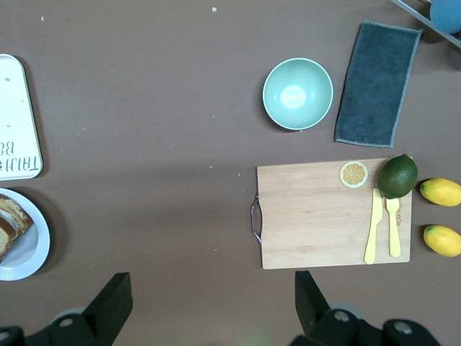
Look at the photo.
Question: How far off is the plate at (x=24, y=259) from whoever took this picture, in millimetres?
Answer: 646 millimetres

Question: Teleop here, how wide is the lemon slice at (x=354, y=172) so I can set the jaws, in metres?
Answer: 0.058 metres

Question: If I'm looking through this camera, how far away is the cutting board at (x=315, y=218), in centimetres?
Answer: 61.3 centimetres

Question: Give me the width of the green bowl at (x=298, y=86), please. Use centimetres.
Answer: 13.4 centimetres

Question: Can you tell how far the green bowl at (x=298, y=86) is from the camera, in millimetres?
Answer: 570 millimetres

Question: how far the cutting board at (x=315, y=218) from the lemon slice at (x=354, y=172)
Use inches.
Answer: 5.0 inches

